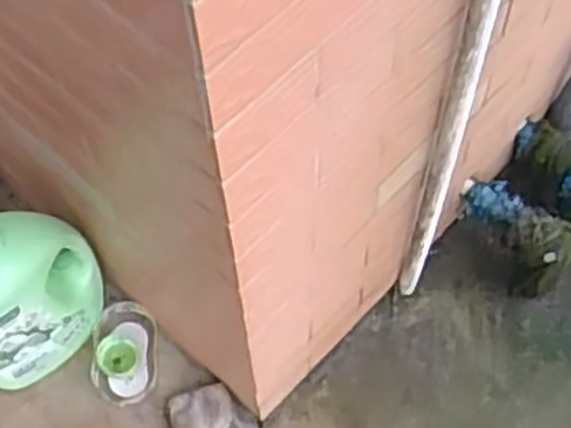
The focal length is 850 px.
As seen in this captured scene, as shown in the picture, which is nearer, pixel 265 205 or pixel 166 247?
pixel 265 205

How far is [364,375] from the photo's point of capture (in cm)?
119.9

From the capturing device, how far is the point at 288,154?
2.191 feet

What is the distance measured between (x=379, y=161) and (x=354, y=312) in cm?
35.9

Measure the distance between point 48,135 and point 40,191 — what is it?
28.7 cm

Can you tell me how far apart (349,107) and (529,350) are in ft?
2.08

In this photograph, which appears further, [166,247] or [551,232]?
[551,232]

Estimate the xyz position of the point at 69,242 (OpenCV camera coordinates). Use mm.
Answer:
(-268, 35, 1033)

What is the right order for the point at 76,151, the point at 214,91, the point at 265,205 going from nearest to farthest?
the point at 214,91, the point at 265,205, the point at 76,151

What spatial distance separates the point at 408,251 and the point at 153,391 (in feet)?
1.29

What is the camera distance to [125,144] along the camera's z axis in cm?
74.0

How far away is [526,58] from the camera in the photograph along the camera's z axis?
100.7 centimetres

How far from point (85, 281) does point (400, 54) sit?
1.911 feet

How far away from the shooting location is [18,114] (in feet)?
2.97

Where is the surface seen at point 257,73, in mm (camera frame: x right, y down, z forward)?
(-19, -92, 552)

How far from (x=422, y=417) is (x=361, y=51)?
66.7 centimetres

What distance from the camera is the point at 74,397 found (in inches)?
45.87

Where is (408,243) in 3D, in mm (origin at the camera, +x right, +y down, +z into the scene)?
(158, 38, 1116)

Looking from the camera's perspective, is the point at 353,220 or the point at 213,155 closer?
the point at 213,155

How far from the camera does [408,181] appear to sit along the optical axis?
38.25 inches

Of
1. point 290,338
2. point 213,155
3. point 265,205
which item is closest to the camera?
point 213,155

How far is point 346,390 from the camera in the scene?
1192 mm

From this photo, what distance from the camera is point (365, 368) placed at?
3.945 feet
